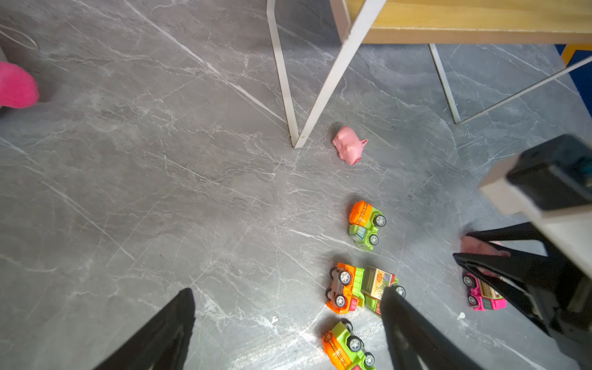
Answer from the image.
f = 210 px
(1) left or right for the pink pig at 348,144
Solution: right
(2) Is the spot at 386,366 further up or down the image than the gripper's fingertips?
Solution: down
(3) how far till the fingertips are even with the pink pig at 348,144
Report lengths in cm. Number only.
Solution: 18.8
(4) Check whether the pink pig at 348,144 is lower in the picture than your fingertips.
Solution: no
